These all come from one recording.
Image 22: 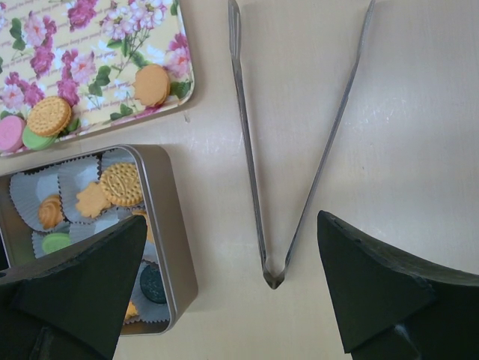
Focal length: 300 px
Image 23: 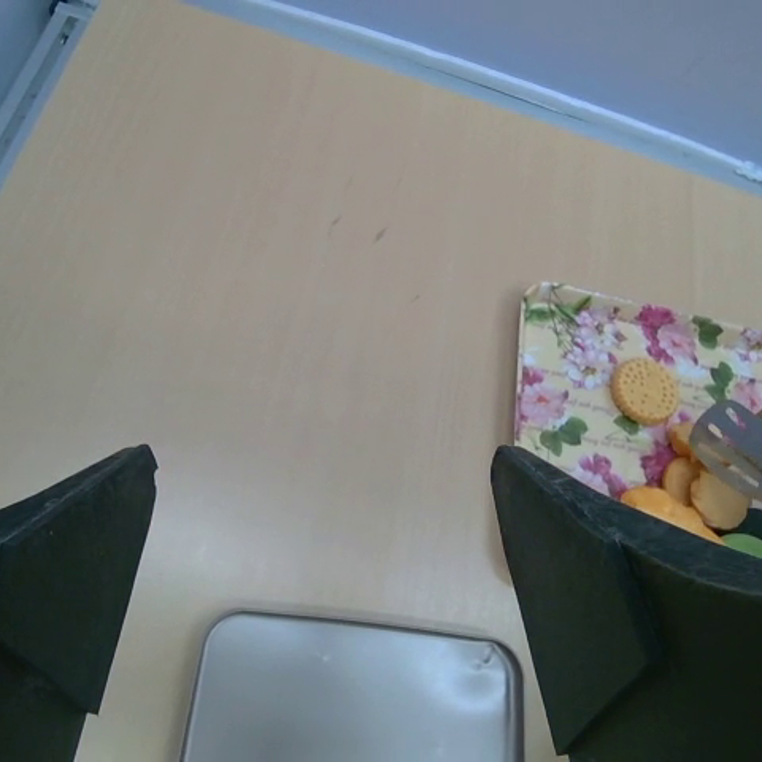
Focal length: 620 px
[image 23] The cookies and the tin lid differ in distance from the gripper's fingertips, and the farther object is the cookies.
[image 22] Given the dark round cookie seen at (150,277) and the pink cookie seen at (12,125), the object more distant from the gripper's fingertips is the pink cookie.
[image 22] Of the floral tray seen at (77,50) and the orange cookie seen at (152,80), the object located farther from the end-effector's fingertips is the floral tray.
